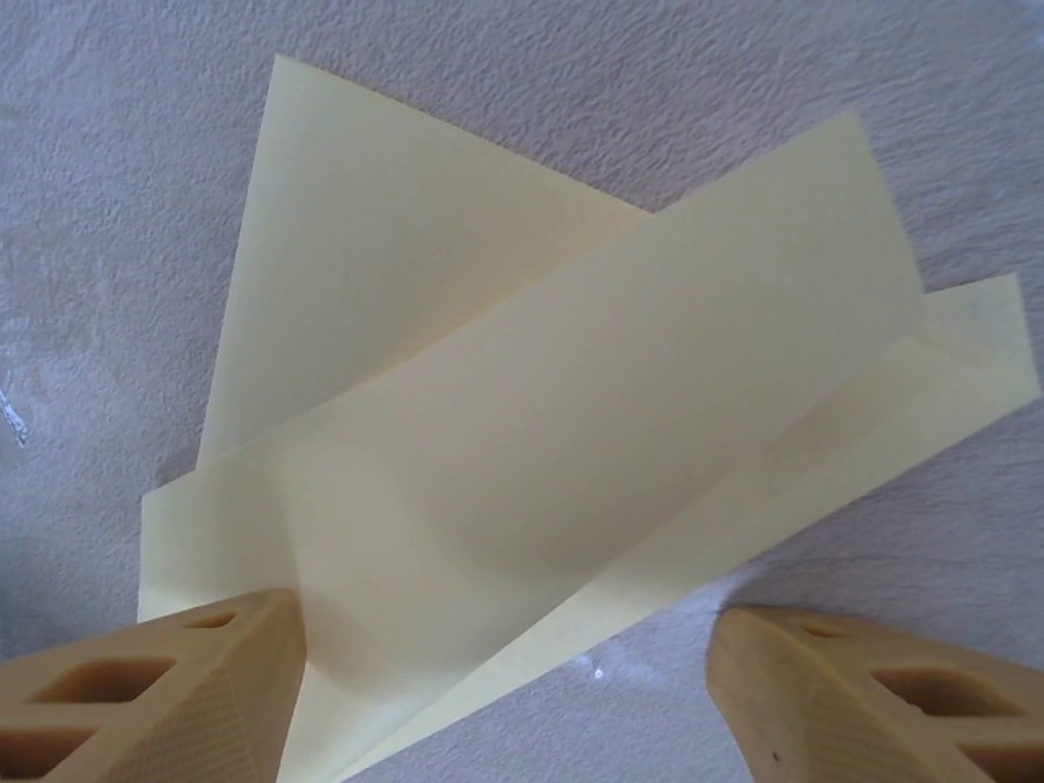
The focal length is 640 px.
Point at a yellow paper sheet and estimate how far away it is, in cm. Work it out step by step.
Pixel: (444, 501)
Edges: (304, 601), (912, 264)
Size in the image = √((912 - 304)² + (601 - 264)²) = 695 px
Physical size ≈ 8.9 cm
Distance from the camera = focal length · physical size / size in the image = 640 · 8.9 / 695 = 8.2 cm
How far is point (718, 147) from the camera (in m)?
0.064
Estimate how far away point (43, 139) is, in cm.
7.7
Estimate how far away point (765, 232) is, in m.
0.066
